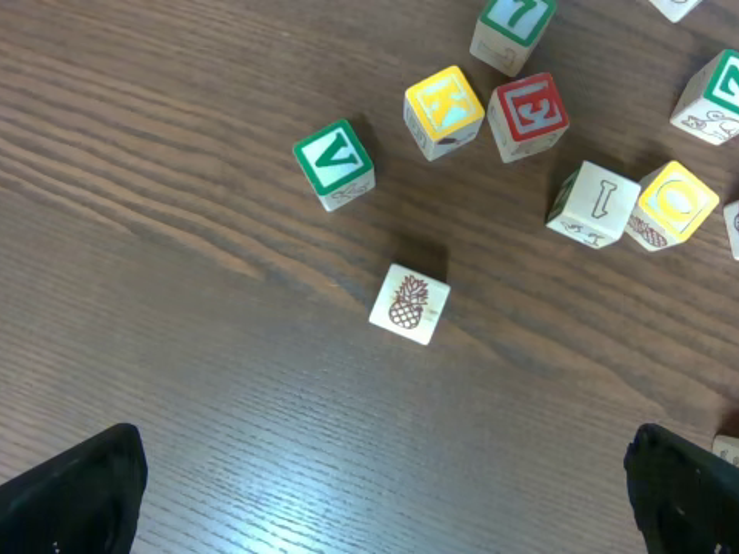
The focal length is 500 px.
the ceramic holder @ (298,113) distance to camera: no ceramic holder in this image
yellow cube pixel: (442,113)
